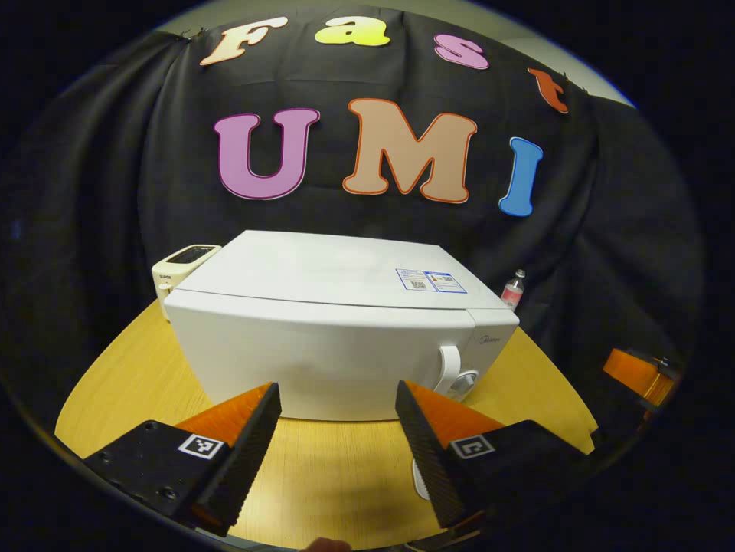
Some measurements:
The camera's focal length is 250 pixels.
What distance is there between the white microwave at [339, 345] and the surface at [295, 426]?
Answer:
20.7 centimetres
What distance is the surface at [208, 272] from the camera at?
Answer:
24.1 centimetres
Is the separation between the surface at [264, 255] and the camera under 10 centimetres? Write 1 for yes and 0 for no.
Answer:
0
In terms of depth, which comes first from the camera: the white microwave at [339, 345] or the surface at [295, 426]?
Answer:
the white microwave at [339, 345]
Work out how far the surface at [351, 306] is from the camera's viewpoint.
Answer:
23.0 centimetres
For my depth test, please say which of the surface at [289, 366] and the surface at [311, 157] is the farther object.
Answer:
the surface at [311, 157]
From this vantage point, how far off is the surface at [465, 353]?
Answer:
25.5 centimetres
